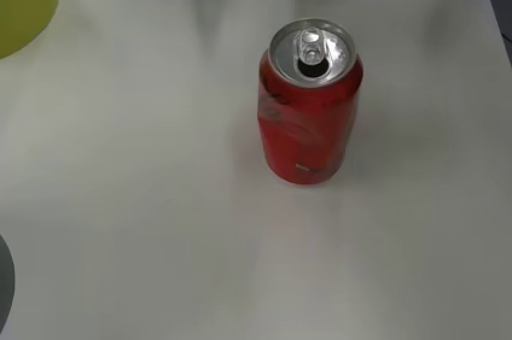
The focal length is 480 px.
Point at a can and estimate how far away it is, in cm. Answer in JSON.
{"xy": [308, 85], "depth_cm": 26.7}
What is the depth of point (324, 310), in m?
0.343
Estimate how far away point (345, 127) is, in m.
0.305
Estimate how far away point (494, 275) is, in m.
0.339
